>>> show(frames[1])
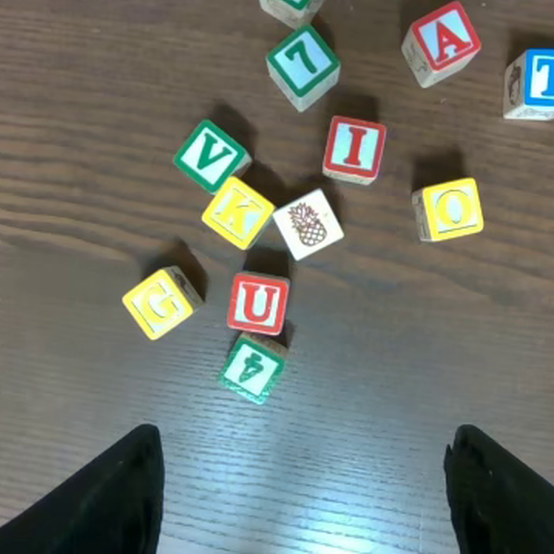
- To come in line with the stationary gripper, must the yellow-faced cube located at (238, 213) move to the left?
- no
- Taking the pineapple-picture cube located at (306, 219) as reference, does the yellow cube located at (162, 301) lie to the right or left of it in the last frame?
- left
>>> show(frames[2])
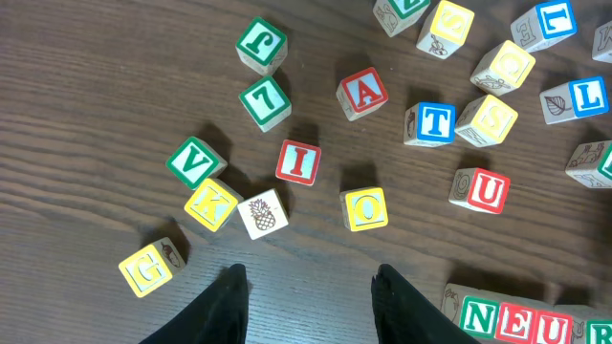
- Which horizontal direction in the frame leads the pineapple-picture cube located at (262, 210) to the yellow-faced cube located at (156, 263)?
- left
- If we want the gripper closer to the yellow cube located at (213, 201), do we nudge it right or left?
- left
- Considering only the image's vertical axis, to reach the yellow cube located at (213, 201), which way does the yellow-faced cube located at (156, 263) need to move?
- up
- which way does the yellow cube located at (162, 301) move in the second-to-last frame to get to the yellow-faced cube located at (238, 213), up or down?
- up
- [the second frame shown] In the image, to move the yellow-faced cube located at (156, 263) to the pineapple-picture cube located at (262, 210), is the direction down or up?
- up
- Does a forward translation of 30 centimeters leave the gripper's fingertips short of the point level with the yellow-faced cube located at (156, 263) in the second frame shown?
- no
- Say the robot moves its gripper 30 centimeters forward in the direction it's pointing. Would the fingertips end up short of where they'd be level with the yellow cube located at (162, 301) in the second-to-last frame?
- no
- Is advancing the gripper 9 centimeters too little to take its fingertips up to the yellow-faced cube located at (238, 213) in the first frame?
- yes
